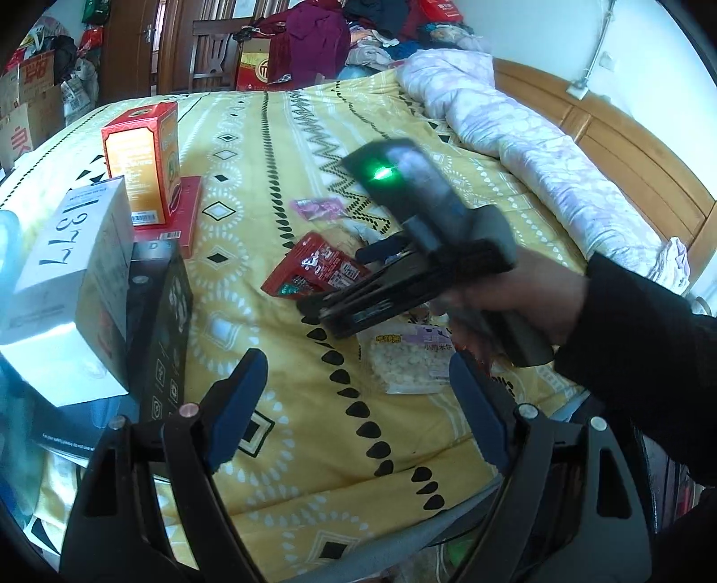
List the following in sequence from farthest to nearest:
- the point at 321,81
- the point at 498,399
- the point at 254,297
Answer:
the point at 321,81
the point at 254,297
the point at 498,399

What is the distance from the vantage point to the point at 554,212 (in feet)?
1.546

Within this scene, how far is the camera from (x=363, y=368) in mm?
229

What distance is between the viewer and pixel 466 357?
10.1 cm

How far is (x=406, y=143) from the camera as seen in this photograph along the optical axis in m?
0.148

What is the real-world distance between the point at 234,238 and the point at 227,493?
26.7 centimetres

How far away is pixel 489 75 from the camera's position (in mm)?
802

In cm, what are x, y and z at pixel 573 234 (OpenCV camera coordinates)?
(44.8, -10.3, 42.1)

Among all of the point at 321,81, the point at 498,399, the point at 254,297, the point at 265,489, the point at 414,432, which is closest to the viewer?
the point at 498,399

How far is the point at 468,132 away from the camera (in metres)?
0.692

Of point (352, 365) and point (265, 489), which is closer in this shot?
point (265, 489)

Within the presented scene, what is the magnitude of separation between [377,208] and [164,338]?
0.360m

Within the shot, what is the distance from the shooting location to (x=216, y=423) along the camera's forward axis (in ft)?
0.210

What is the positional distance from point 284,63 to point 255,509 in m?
1.668

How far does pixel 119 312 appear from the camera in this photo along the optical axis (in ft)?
0.387

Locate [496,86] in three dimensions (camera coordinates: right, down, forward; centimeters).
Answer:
(70.0, -97.2, 94.8)

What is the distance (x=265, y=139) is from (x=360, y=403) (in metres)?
0.562

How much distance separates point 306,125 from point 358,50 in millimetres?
1004

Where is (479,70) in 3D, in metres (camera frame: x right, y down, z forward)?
(0.522, -0.893, 0.789)

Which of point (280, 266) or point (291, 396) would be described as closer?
point (291, 396)

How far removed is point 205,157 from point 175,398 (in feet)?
1.436

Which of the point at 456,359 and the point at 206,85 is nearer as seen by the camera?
the point at 456,359

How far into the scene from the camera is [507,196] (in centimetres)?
54.6
